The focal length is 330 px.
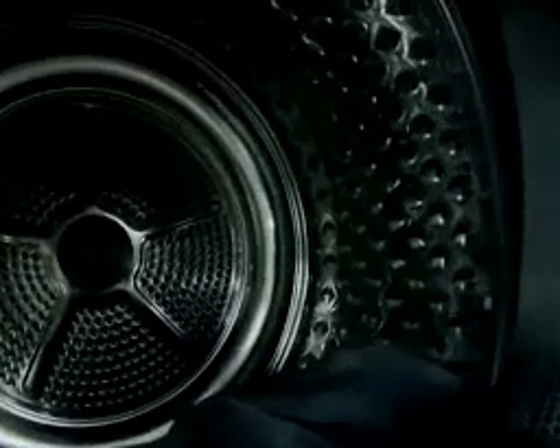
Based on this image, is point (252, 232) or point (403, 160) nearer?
point (403, 160)

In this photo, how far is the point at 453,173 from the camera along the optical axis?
0.302 m

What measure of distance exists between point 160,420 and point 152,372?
6.3cm

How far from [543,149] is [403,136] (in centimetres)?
19.1

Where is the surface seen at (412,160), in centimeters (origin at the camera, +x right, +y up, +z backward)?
(14.1, 7.3, -34.1)

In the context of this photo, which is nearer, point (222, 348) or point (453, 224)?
point (453, 224)

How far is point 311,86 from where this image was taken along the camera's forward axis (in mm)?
410

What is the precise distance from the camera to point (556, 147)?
0.494 feet

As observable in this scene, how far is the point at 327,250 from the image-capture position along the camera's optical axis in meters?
0.487

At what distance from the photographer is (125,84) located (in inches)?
16.57

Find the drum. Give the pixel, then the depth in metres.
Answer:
[79,245], 0.386 metres

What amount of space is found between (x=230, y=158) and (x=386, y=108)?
0.236 meters

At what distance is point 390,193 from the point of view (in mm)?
378

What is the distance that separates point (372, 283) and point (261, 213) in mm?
197

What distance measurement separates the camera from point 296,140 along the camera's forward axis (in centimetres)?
47.7

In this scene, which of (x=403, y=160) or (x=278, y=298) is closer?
(x=403, y=160)

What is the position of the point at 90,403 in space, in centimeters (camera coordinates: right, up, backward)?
(-24.4, -20.8, -36.1)

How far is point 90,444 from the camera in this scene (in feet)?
1.097
